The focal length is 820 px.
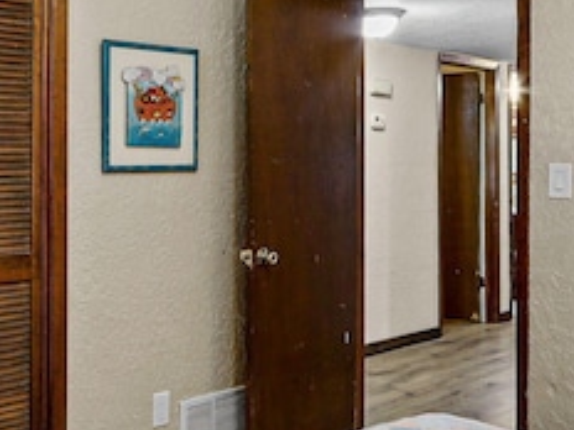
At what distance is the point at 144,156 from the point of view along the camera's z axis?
2952mm

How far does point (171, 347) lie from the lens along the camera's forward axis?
313 centimetres

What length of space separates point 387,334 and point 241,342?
2.51 meters

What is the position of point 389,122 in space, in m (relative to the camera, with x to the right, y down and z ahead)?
(0.69, -0.66, 5.82)

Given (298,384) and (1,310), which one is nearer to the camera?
(1,310)

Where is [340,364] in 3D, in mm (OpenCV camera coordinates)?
(206, 632, 3678)

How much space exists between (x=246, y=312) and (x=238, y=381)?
317 millimetres

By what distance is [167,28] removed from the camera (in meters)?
3.00

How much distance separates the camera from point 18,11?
254cm

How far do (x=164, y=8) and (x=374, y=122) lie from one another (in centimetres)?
287

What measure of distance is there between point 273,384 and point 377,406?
4.35 ft

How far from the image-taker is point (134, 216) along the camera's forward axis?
2.95 metres

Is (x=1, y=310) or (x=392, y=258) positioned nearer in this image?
(x=1, y=310)

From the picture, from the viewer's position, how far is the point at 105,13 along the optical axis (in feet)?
9.14

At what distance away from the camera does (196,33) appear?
123 inches

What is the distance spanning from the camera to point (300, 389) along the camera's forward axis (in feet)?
11.3

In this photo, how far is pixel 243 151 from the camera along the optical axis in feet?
11.1

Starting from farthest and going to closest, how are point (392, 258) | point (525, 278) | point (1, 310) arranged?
point (392, 258) > point (525, 278) > point (1, 310)

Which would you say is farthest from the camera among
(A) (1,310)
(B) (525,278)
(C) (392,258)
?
(C) (392,258)

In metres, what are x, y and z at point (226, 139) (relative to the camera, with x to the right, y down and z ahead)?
(-0.25, -0.31, 3.29)

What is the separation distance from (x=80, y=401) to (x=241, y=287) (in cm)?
85

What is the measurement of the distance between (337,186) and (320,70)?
0.51 m
